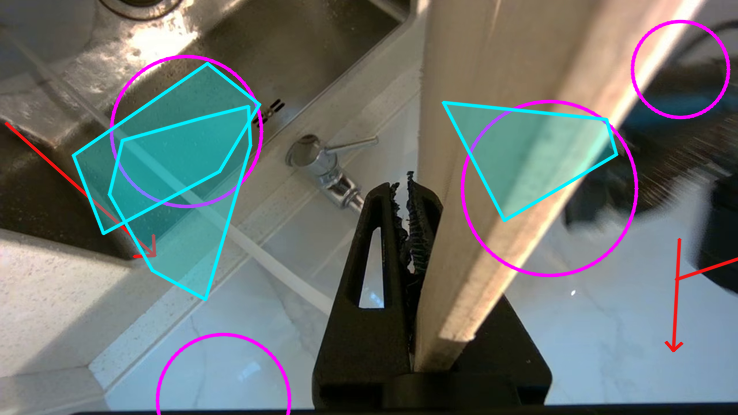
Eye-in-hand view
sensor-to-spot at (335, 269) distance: 54.8 centimeters
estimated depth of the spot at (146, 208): 48.1 centimeters
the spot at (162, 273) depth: 49.6 centimeters
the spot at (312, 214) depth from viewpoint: 57.0 centimeters
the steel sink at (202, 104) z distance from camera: 51.5 centimeters
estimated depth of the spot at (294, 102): 52.4 centimeters
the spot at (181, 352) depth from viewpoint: 52.0 centimeters
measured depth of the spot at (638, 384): 49.9 centimeters
